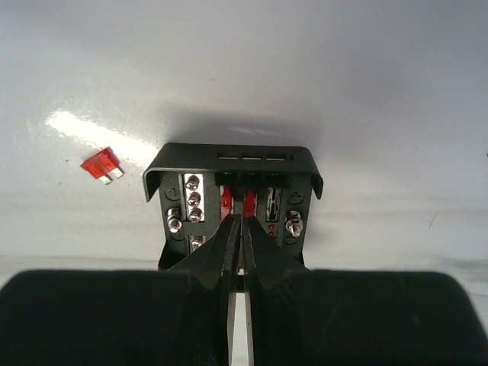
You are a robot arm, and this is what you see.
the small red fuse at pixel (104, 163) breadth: 1.9 cm
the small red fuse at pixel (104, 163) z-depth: 17.7 cm
